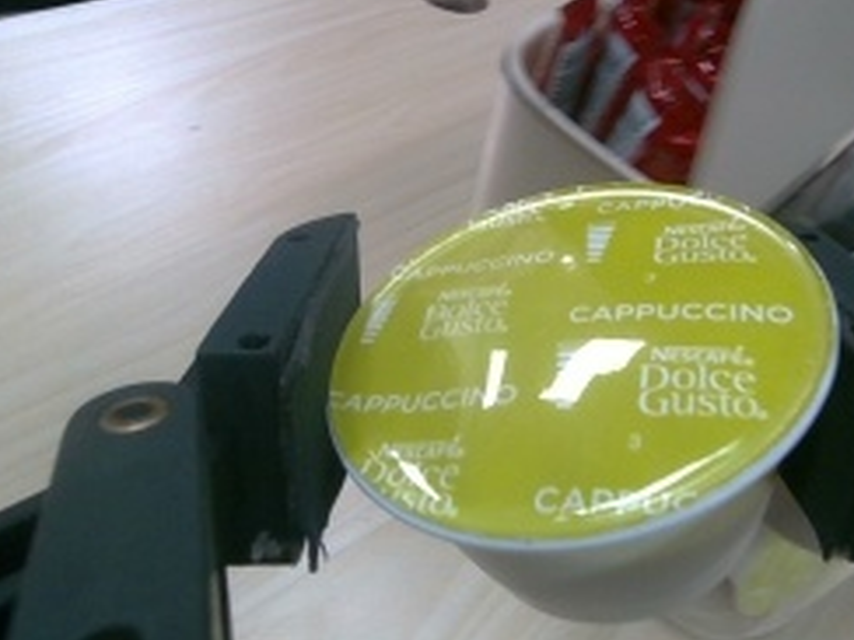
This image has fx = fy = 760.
From the camera, how far is the lid near (582,368)? I need it in mm. Format: JSON

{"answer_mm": 75}

I'm curious how wide the lid near (582,368) is. I need it in mm. Format: JSON

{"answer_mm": 52}

